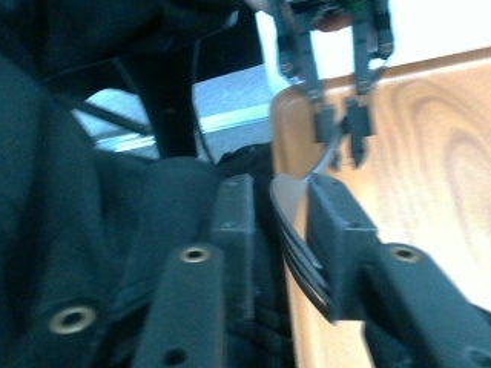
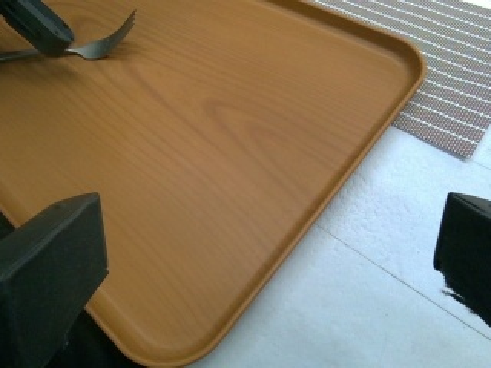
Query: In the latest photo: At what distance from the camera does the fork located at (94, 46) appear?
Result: 10.8 inches.
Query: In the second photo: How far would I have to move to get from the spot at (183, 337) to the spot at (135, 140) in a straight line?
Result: 5.2 inches.
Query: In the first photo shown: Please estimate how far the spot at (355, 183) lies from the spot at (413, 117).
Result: 3.5 inches.
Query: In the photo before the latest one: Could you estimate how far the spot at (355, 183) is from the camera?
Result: 10.1 inches.
